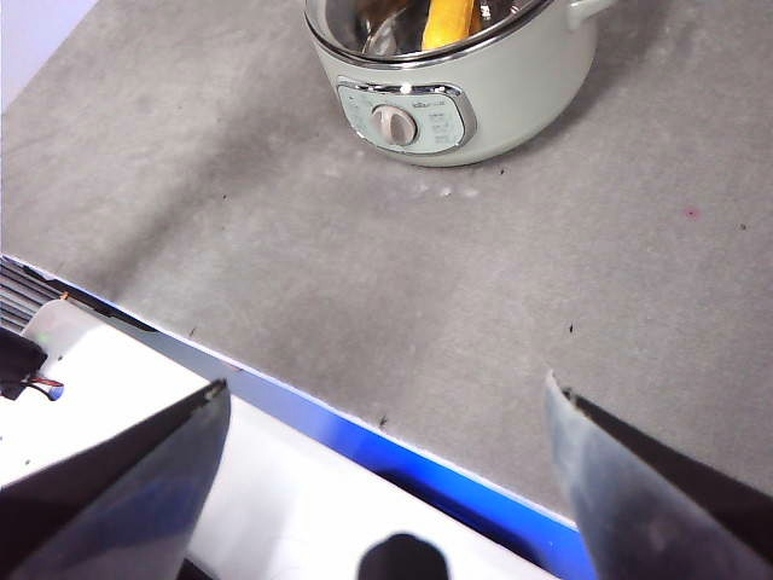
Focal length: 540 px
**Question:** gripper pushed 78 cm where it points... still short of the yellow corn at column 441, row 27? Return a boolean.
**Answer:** False

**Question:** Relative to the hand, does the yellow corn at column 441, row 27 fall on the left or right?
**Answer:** right

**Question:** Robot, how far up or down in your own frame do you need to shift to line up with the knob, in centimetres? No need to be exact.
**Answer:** 3 up

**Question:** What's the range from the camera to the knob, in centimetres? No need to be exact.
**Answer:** 45

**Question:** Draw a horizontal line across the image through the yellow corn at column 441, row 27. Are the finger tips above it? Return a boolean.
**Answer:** False

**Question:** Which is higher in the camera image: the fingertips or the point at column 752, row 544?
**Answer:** The fingertips

